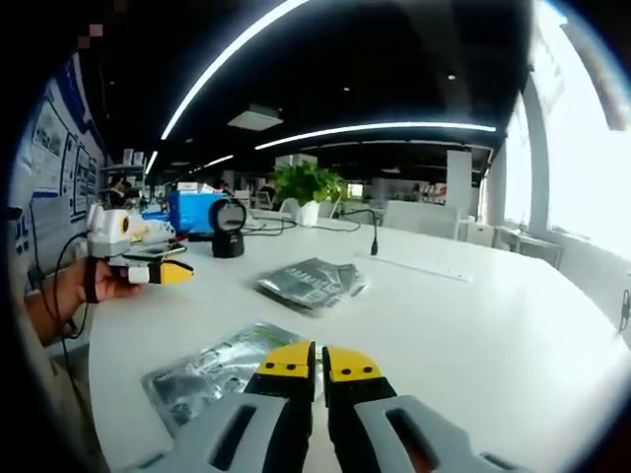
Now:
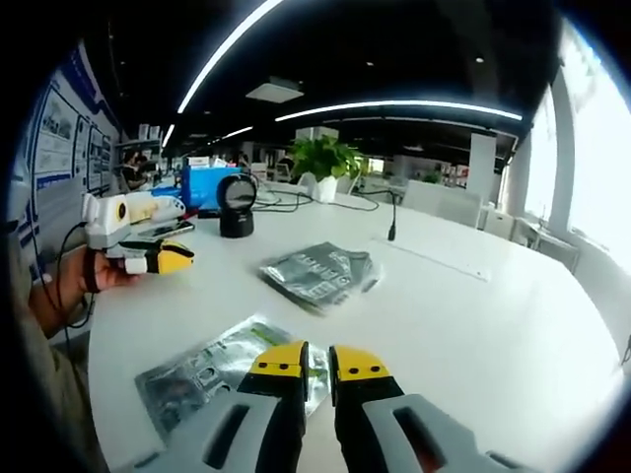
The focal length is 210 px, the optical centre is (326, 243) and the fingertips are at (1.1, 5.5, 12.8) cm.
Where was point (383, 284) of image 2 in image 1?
[370, 289]
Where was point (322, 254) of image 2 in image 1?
[312, 268]
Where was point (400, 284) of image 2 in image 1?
[386, 289]
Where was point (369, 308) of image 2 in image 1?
[359, 309]
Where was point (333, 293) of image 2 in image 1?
[325, 298]
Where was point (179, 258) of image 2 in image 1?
[181, 270]
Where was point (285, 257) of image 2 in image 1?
[278, 271]
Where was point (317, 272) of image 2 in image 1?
[309, 282]
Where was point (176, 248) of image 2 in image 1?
[177, 262]
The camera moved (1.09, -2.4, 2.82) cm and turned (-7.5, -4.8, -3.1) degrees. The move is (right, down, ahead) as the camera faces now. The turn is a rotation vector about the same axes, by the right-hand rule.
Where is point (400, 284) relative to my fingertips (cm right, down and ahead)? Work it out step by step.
Same point in image 1: (386, 289)
Lens distortion: small
Corrected for the turn = (386, 289) rotated by (7.5, 4.8, 3.1) degrees = (402, 265)
Disparity in y = 265 − 284 = -19 px
Pixels from centre = 265 − 243 = 22 px
Depth = (focal length × move down − pixels from centre × move ahead) / disparity = (210 × (-2.4) − 22 × 2.82) / (-19) = (-504 − 62.04) / (-19) = -566.04 / (-19) = 29.8 cm
Right of the camera ≈ 11.1 cm
Down from the camera ≈ 6.2 cm
Offset = (right, down, depth) − fingertips = (11.1, 6.2, 29.8) − (1.1, 5.5, 12.8) = (10.0, 0.7, 17.0) cm
Between the fingers? no
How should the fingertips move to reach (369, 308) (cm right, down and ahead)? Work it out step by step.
Same point in image 1: (359, 309)
Lens distortion: small
Corrected for the turn = (359, 309) rotated by (7.5, 4.8, 3.1) degrees = (373, 283)
Disparity in y = 283 − 308 = -25 px
Pixels from centre = 283 − 243 = 40 px
Depth = (focal length × move down − pixels from centre × move ahead) / disparity = (210 × (-2.4) − 40 × 2.82) / (-25) = (-504 − 112.8) / (-25) = -616.8 / (-25) = 24.7 cm
Right of the camera ≈ 5.2 cm
Down from the camera ≈ 8.1 cm
Offset = (right, down, depth) − fingertips = (5.2, 8.1, 24.7) − (1.1, 5.5, 12.8) = (4.1, 2.6, 11.9) cm
Between the fingers? no
